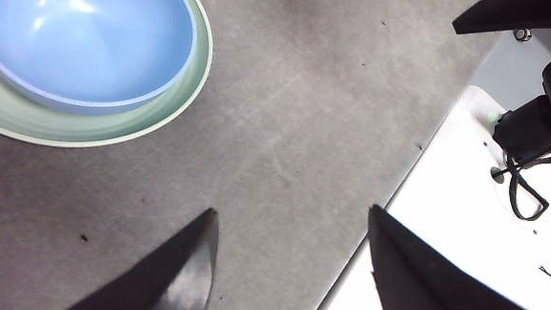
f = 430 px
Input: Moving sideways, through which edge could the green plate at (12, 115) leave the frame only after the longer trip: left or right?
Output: right
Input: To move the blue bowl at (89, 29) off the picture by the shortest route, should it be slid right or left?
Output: left
